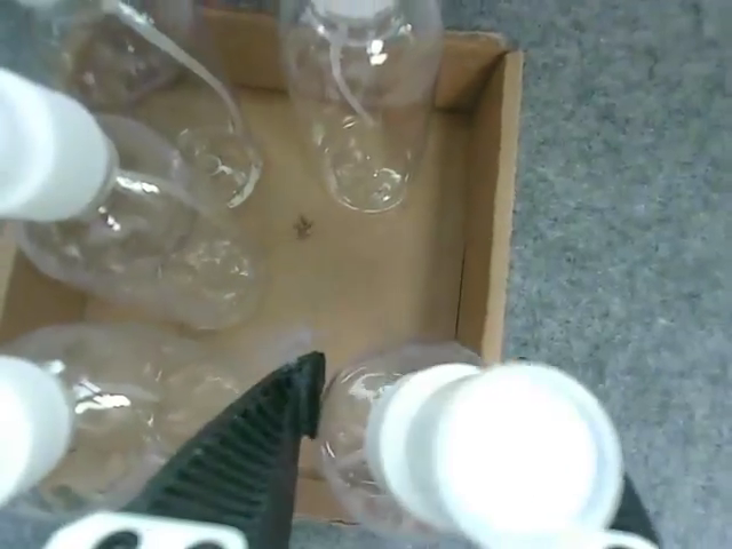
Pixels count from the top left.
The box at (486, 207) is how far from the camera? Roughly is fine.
Close to 7 in.
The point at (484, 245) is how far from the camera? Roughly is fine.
Close to 7 in.
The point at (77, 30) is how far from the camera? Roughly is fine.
Close to 4 in.
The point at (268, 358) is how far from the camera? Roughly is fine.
Close to 8 in.
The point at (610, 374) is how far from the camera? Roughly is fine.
Close to 8 in.
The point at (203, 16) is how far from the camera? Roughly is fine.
Close to 7 in.
